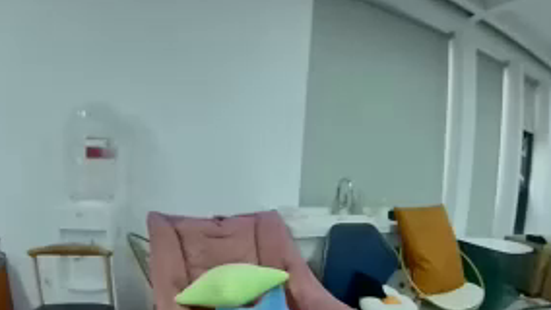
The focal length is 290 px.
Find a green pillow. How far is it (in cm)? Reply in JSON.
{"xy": [233, 283], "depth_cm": 91.0}
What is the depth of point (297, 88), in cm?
187.0
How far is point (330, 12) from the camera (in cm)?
206.3
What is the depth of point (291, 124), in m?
1.879
